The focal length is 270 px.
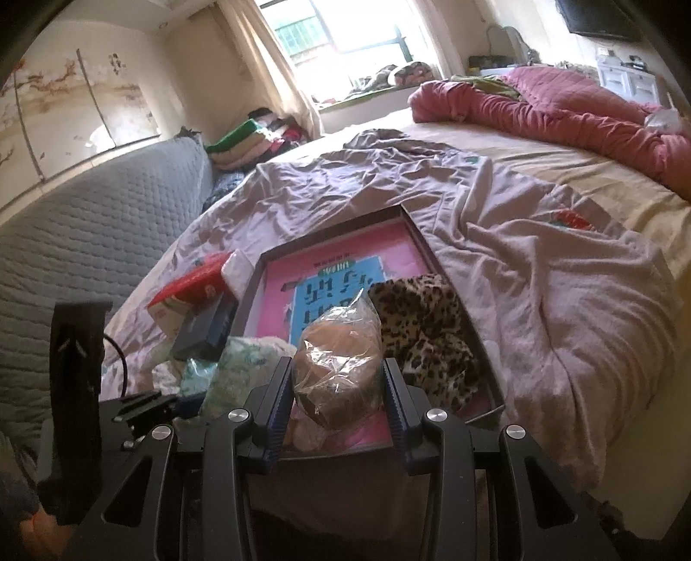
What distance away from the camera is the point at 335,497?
6.32 inches

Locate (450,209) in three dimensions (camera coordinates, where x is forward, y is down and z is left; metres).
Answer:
(0.348, -0.124, -0.158)

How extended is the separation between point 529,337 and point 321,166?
32.68 inches

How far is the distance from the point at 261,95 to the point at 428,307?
9.674ft

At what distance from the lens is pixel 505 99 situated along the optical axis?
57.8 centimetres

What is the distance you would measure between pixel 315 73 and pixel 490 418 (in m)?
3.82

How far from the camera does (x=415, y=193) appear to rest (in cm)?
43.1

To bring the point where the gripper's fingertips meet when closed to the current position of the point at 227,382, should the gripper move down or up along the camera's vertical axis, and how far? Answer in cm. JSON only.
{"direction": "down", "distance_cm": 2.9}

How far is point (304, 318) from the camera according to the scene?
291 millimetres

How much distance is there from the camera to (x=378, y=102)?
2348 millimetres

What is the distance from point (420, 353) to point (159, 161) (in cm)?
162.4

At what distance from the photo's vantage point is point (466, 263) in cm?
24.8

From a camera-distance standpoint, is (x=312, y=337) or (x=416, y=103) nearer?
(x=312, y=337)

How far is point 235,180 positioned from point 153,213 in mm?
638

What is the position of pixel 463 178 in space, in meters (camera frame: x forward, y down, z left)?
(0.405, -0.208, -0.218)

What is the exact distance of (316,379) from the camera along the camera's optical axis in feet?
0.34

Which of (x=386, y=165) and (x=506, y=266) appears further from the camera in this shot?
(x=386, y=165)

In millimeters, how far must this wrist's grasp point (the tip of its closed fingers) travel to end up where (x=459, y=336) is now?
96

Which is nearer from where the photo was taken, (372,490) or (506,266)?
(372,490)

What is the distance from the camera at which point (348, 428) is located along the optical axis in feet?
0.34

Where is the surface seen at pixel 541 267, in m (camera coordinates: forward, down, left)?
(0.202, -0.027, -0.193)

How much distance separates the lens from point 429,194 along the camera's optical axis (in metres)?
0.39

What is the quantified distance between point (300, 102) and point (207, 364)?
271.1 centimetres

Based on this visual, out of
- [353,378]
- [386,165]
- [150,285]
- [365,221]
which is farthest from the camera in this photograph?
[150,285]

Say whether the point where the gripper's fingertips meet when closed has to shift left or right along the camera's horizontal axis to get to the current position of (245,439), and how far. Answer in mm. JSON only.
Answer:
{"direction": "left", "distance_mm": 30}

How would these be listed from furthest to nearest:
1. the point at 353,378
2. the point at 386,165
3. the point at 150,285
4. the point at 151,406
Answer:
the point at 150,285
the point at 386,165
the point at 151,406
the point at 353,378

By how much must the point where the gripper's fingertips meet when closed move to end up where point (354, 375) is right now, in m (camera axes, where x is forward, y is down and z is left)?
(-0.026, -0.005, -0.004)
